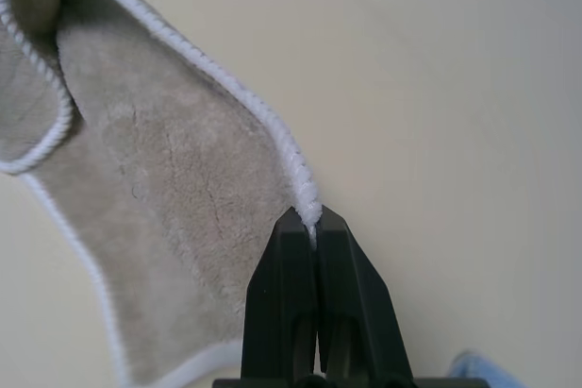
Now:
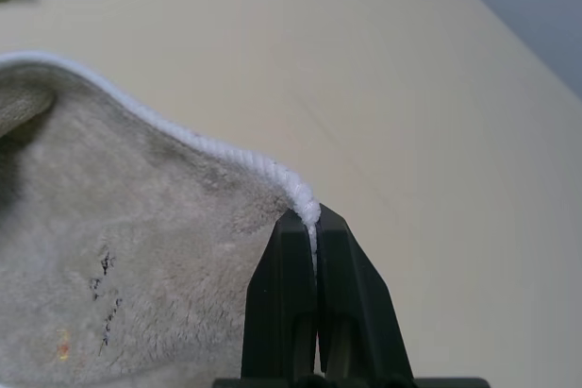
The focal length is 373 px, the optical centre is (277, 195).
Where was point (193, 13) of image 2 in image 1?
out of view
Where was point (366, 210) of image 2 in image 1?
[450, 111]
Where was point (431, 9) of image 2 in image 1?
out of view
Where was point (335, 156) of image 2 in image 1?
[414, 54]
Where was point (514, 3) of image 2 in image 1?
out of view
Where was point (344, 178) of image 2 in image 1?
[425, 78]
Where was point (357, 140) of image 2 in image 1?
[440, 36]
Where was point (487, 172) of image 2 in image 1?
out of view
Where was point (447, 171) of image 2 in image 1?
[549, 67]
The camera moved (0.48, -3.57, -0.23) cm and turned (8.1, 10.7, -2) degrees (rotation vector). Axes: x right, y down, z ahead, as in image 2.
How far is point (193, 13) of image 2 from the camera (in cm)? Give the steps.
Same point in image 1: out of view, so can't triangulate
Estimated depth ≈ 37.1 cm
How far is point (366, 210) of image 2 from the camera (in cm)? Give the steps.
Same point in image 1: (450, 111)
Lens distortion: small
Without the rotation = (450, 111) rotated by (-8.1, -10.7, 2) degrees = (370, 173)
Parallax in y = 173 − 210 = -37 px
Pixels from centre = 173 − 195 = -22 px
Depth = (focal length × move down − pixels from centre × move ahead) ÷ parallax = (373 × (-3.57) − (-22) × (-0.23)) ÷ (-37) = (-1331.61 − 5.06) ÷ (-37) = -1336.67 ÷ (-37) = 36.1 cm
